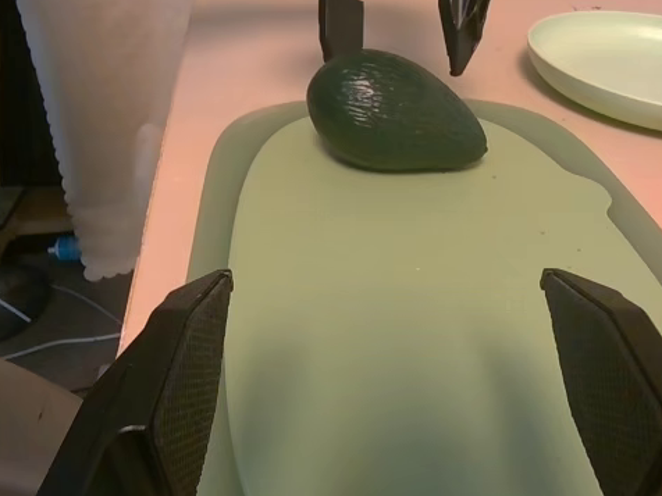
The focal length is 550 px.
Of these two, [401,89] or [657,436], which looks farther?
[401,89]

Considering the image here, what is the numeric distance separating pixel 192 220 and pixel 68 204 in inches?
40.91

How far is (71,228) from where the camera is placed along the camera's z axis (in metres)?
1.245

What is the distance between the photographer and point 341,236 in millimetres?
261

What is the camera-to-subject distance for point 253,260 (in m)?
0.248

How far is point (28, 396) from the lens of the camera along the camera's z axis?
40.1cm

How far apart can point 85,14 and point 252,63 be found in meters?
0.702

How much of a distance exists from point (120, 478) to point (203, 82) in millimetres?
355

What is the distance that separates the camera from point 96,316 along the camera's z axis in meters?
1.189

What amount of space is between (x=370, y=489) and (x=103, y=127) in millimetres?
1070

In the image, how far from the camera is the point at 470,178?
0.300 m

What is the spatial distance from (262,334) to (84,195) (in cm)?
108.5

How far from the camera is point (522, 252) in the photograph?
0.254 m

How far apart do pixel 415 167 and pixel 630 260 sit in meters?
0.116

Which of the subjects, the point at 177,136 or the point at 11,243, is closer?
the point at 177,136

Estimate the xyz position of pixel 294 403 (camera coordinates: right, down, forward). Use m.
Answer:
(-0.013, 0.055, 0.193)

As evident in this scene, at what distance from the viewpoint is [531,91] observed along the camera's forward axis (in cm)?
39.7

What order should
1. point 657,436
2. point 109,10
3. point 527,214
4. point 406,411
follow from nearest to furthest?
point 657,436 → point 406,411 → point 527,214 → point 109,10

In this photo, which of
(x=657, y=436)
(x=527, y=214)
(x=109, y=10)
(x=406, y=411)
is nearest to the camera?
(x=657, y=436)

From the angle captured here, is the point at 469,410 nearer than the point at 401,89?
Yes

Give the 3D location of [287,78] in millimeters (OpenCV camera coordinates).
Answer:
(-32, -124, 402)

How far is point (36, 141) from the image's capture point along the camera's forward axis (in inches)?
47.01

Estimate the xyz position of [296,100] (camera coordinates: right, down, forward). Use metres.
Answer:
(-0.022, -0.097, 0.365)
